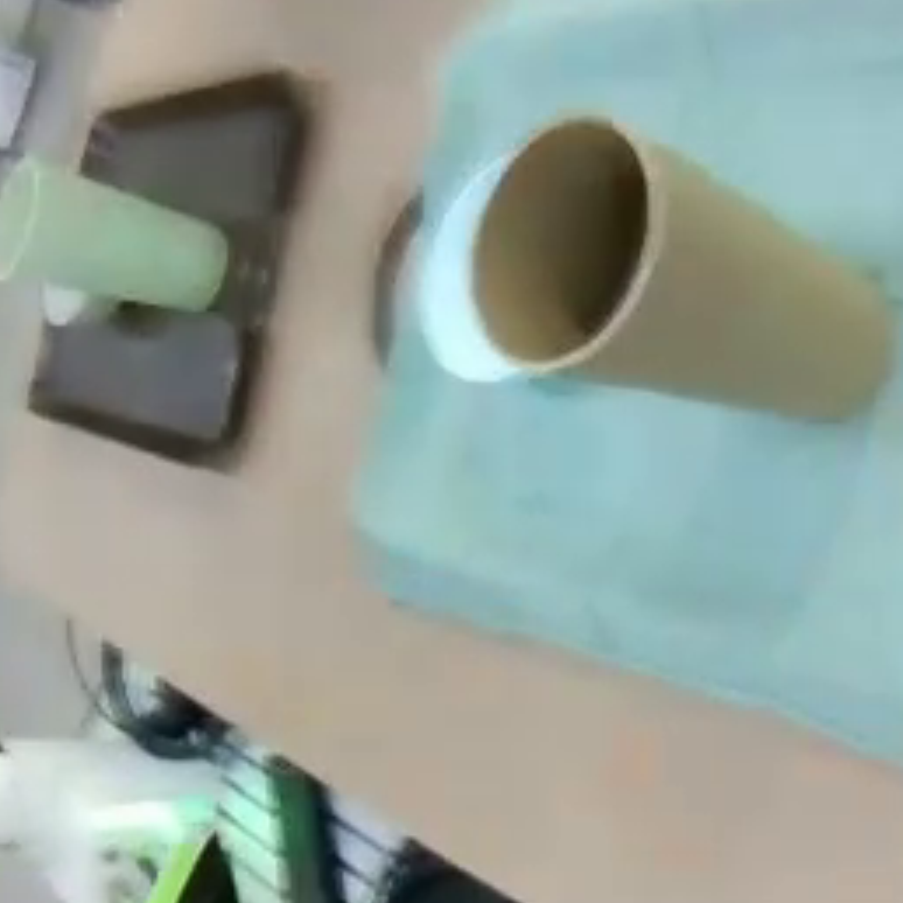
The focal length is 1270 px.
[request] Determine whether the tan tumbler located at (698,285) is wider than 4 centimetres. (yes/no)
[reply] Yes
